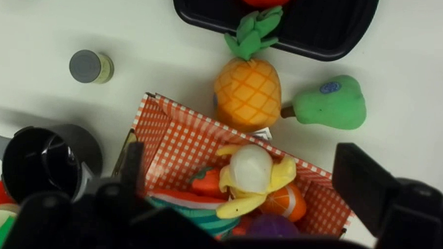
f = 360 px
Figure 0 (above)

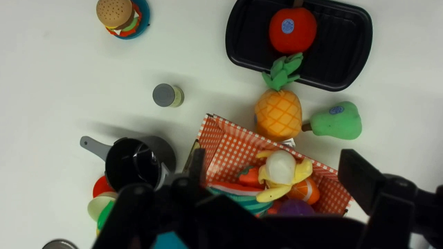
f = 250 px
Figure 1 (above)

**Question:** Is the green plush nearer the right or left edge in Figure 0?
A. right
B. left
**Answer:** A. right

